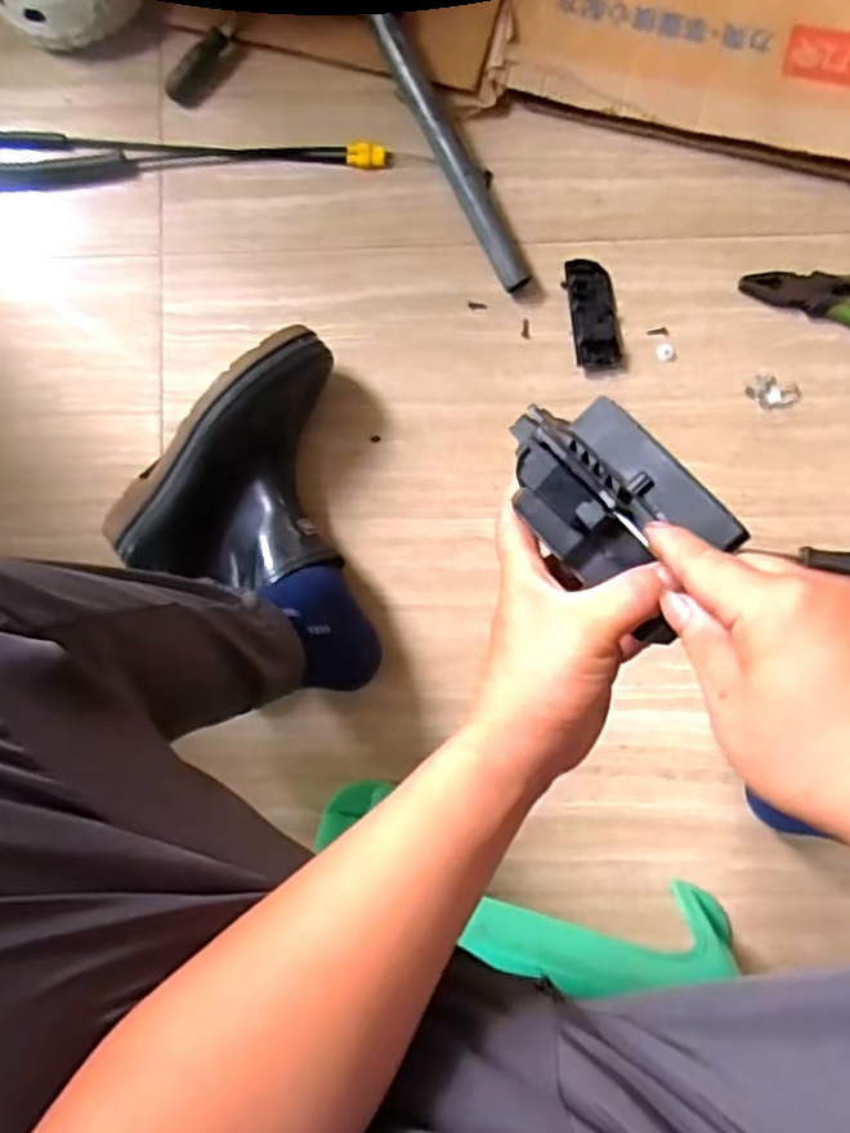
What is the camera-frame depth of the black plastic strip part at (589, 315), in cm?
67.9
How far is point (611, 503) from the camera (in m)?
0.345
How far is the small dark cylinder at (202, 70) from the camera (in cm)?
71.3
